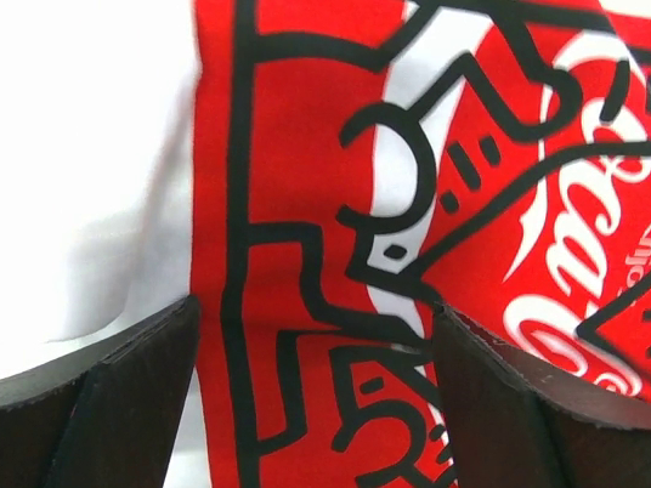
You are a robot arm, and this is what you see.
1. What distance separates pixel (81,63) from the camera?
4.9 in
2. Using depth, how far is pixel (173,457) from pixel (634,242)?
7.8 in
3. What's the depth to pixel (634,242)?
7.7 in
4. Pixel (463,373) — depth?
4.4 in
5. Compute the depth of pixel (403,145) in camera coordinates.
6.2 in
